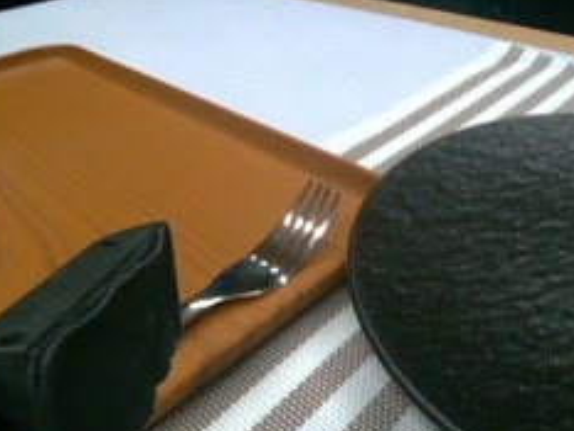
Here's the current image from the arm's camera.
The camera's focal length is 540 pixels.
[request] Which is closer to where the photo was taken from, the fork seen at (x=262, y=257) or the point at (x=62, y=232)? Answer in a sentence.
[reply] Of the point at (x=62, y=232) and the fork seen at (x=262, y=257), the one nearer the lens is the fork seen at (x=262, y=257).
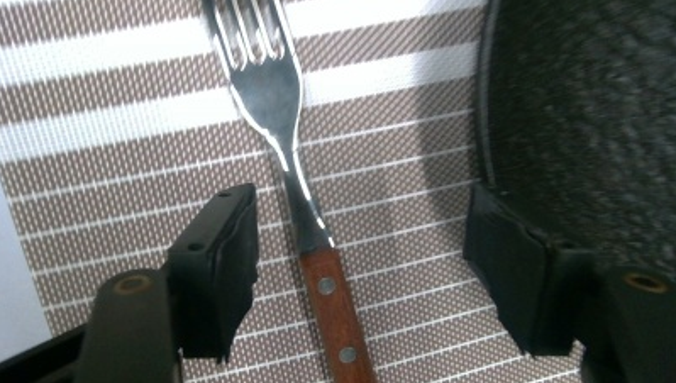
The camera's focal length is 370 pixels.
[request] Which is closer to where the photo was taken from, the point at (x=488, y=339) or the point at (x=29, y=158)? Answer in a sentence.
[reply] Of the point at (x=29, y=158) and the point at (x=488, y=339), the one nearer the lens is the point at (x=29, y=158).
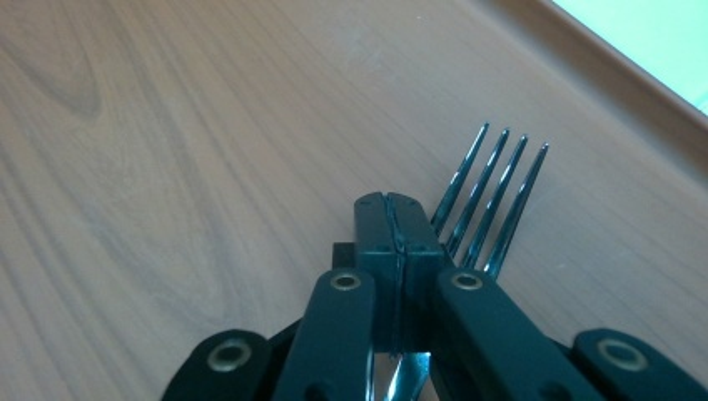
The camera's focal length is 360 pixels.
[request] Which is closer to where the photo was taken from, the brown wooden tray seen at (x=167, y=126) or the dark metal fork seen at (x=481, y=231)? Answer in a sentence.
[reply] Of the dark metal fork seen at (x=481, y=231) and the brown wooden tray seen at (x=167, y=126), the one nearer the lens is the dark metal fork.
